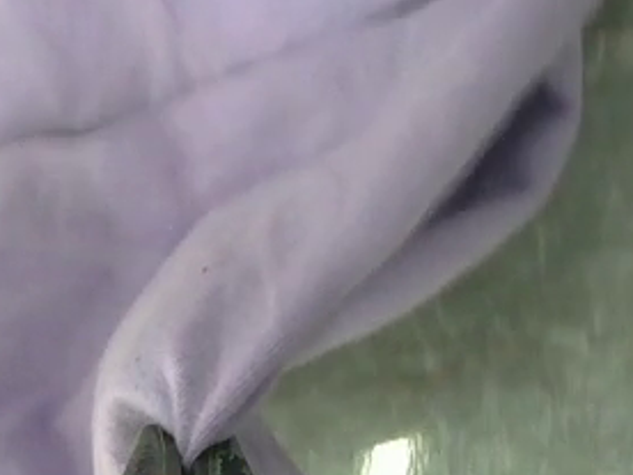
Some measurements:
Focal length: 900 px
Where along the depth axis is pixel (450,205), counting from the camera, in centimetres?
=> 26.2
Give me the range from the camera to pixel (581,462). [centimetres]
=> 27.7
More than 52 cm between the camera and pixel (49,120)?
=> no
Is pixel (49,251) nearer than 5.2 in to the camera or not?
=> no
